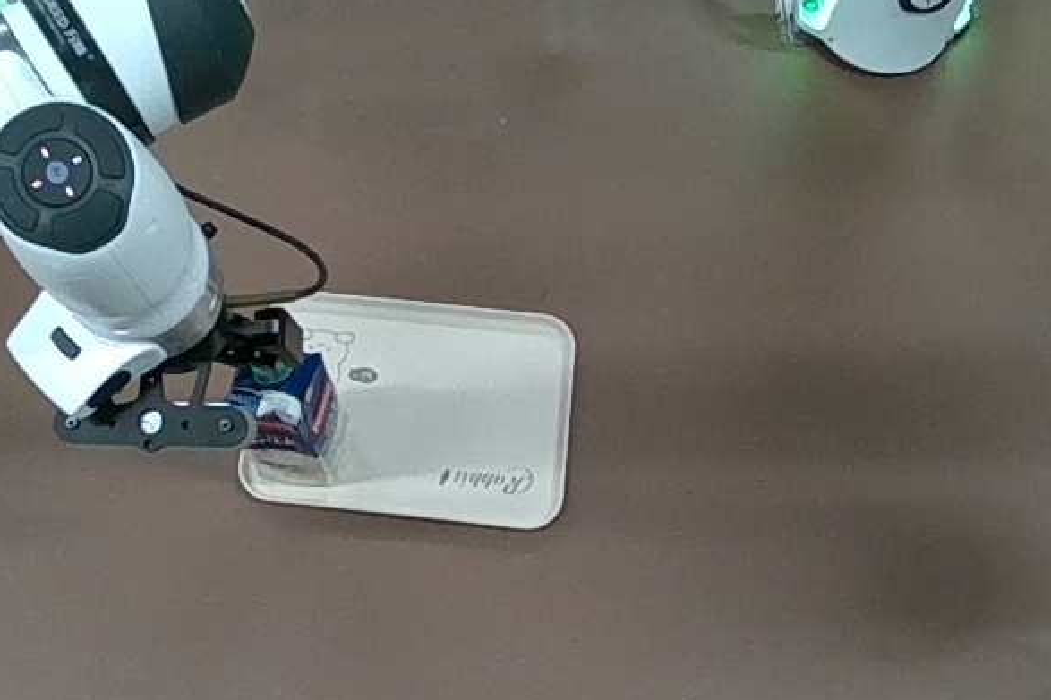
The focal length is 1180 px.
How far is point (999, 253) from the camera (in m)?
1.186
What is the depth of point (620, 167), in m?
1.232
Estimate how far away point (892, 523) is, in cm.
108.9
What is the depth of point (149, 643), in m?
1.069
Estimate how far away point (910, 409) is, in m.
1.130
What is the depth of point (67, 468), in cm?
112.9
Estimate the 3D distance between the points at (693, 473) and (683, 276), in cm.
21.2
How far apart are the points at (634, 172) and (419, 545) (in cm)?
45.8
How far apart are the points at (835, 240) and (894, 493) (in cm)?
26.9
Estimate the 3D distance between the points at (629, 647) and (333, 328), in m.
0.416
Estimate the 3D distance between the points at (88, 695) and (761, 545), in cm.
62.7
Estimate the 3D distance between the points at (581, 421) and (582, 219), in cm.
23.0
